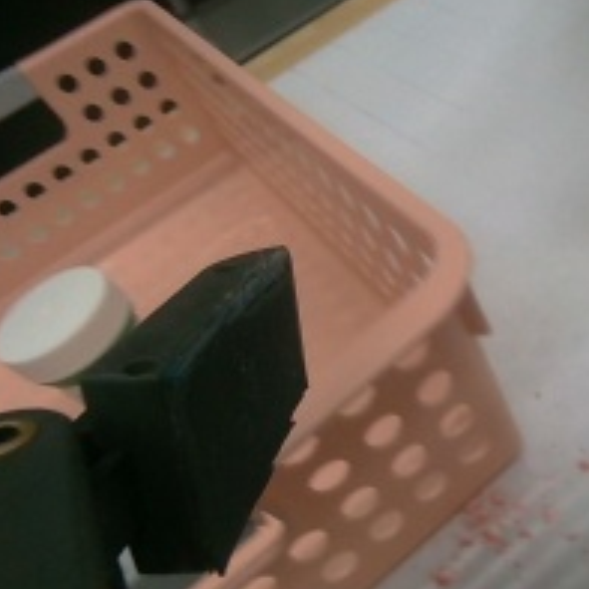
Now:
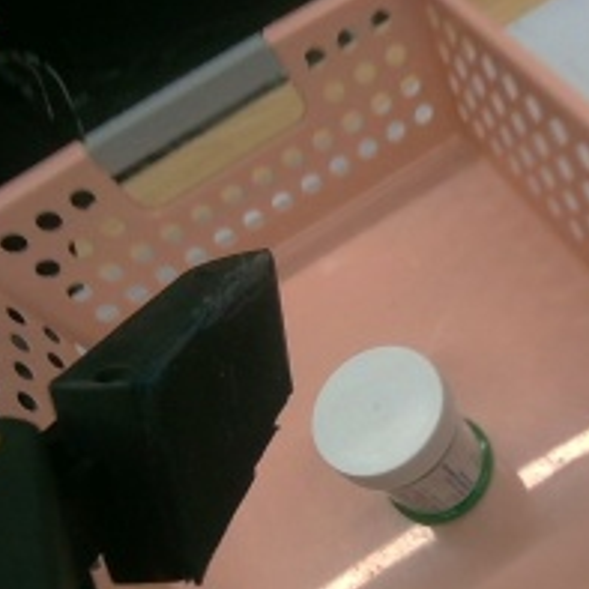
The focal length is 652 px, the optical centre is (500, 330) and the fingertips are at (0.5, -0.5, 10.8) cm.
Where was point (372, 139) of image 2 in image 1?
[142, 156]
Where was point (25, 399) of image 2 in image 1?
out of view
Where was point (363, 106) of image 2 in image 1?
[126, 126]
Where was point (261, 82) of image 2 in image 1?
[17, 105]
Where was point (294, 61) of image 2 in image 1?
[47, 86]
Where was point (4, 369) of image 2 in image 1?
out of view
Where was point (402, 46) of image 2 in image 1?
[151, 74]
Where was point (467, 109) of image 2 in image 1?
[227, 131]
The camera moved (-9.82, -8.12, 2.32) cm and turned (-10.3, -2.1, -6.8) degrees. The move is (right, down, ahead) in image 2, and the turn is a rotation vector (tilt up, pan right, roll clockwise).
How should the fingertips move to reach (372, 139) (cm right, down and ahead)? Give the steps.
In image 1: (142, 156)
Lens distortion: small
Corrected for the turn = (142, 156) rotated by (10.3, 2.1, 6.8) degrees = (179, -16)
Parallax in x = 179 - 372 = -193 px
Pixels from centre = 179 - 500 = -321 px
Depth = (focal length × move right - pixels from centre × move ahead) / parallax = (652 × (-9.82) - (-321) × 2.32) / (-193) = (-6402.64 - (-744.72)) / (-193) = -5657.92 / (-193) = 29.3 cm
Right of the camera = (x - centre x) × depth / focal length = (372 - 500) × 29.3 / 652 = -5.8 cm
Down from the camera = (y - centre y) × depth / focal length = (139 - 330) × 29.3 / 652 = -8.6 cm
Offset = (right, down, depth) - fingertips = (-5.8, -8.6, 29.3) - (0.5, -0.5, 10.8) = (-6.3, -8.1, 18.5) cm
Is that point where the fingertips would close? no
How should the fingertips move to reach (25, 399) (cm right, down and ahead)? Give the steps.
In image 1: out of view, so can't triangulate
Depth ≈ 22.5 cm
Right of the camera ≈ -16.6 cm
Down from the camera ≈ 2.4 cm
Offset = (right, down, depth) - fingertips = (-16.6, 2.4, 22.5) - (0.5, -0.5, 10.8) = (-17.1, 2.9, 11.7) cm
Is that point where the fingertips would close? no
